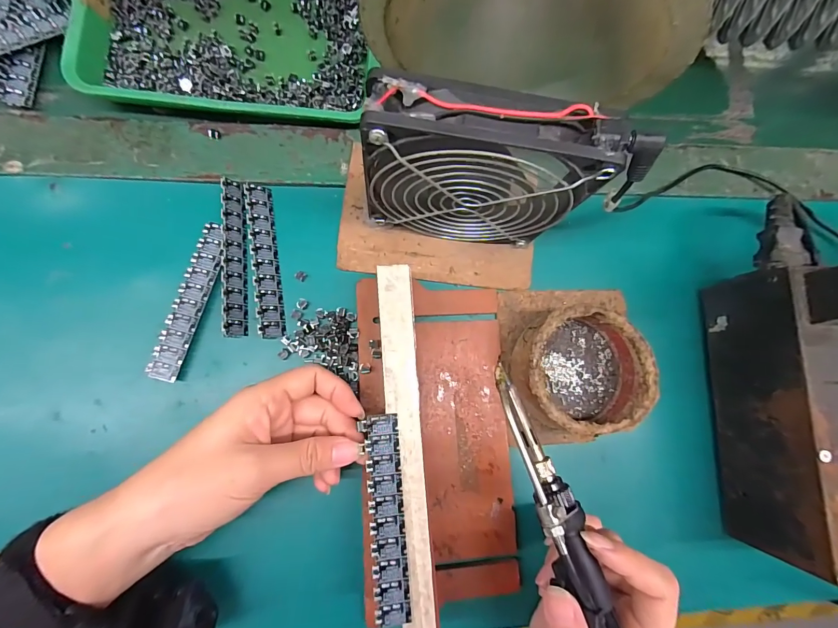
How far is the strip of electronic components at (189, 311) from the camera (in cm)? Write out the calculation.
Edges: (221, 225), (157, 380)
Real size ≈ 11.3 cm
Apparent size = √((221 - 157)² + (380 - 225)²) = 168 px
Focal length ≈ 370 px
Depth = focal length × real size / apparent size = 370 × 11.3 / 168 = 24.9 cm
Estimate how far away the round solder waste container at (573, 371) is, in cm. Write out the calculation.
Edges: (508, 372), (658, 372)
Real size ≈ 10.1 cm
Apparent size = 658 - 508 = 150 px
Depth = focal length × real size / apparent size = 370 × 10.1 / 150 = 24.9 cm
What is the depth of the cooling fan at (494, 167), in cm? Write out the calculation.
Edges: (360, 119), (650, 169)
Real size ≈ 17.2 cm
Apparent size = √((650 - 360)² + (169 - 119)²) = 294 px
Depth = focal length × real size / apparent size = 370 × 17.2 / 294 = 21.6 cm
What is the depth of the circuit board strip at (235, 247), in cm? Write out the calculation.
Edges: (232, 180), (235, 337)
Real size ≈ 10.8 cm
Apparent size = √((235 - 232)² + (337 - 180)²) = 157 px
Depth = focal length × real size / apparent size = 370 × 10.8 / 157 = 25.5 cm
